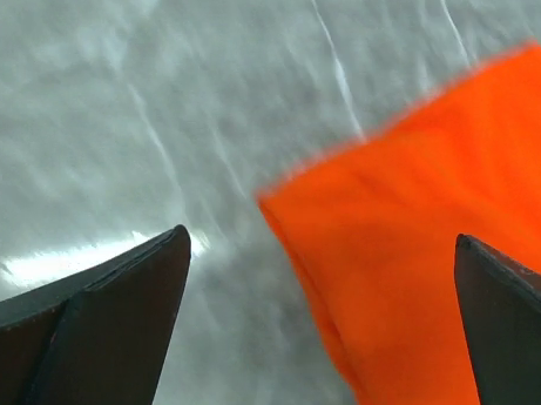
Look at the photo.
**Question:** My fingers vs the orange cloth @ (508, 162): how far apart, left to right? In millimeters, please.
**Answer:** I'd say 121 millimeters to the right.

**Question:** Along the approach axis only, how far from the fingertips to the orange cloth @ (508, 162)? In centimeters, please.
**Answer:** That'd be 13.5 centimeters.

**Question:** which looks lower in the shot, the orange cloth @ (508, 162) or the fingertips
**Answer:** The fingertips are lower in the shot.

